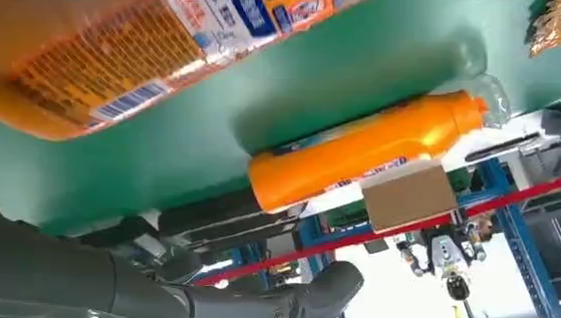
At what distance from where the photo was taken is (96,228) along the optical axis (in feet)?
2.390

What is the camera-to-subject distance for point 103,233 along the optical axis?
0.728 m

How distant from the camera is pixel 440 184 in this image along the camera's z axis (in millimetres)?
1187

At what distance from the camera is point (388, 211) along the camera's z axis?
3.983 ft
